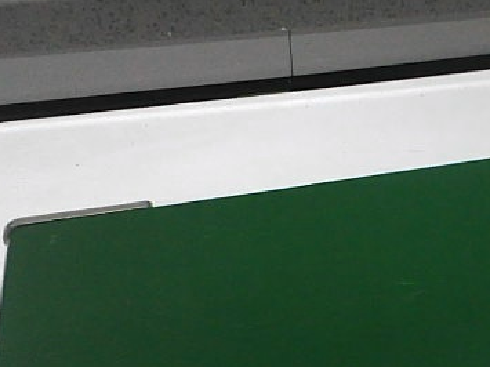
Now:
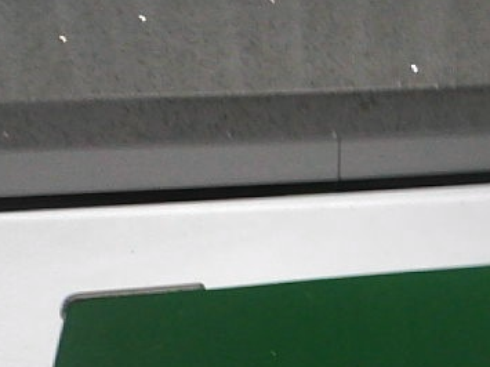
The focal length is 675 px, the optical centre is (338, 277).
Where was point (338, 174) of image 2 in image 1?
[290, 71]
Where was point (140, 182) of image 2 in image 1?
[79, 90]
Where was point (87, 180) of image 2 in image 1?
[22, 90]
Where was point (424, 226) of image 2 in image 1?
[382, 124]
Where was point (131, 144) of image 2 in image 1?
[64, 48]
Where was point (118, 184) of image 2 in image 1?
[55, 93]
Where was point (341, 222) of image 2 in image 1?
[296, 124]
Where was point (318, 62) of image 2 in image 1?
out of view
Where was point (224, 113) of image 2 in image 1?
[161, 9]
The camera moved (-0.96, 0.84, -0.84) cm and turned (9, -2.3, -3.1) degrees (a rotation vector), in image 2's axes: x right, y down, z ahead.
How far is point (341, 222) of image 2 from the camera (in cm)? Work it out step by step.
In image 1: (296, 124)
Lens distortion: small
Corrected for the turn = (296, 124) rotated by (-9, 2.3, 3.1) degrees = (329, 231)
Shift in x = 329 − 341 = -12 px
Pixels from centre = 329 − 338 = -9 px
Depth = (focal length × move right − pixels from centre × move ahead) / shift = (675 × (-0.96) − (-9) × (-0.84)) / (-12) = (-648 − 7.56) / (-12) = -655.56 / (-12) = 54.6 cm
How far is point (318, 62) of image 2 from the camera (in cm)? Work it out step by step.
In image 1: out of view, so can't triangulate
Estimated depth ≈ 52.0 cm
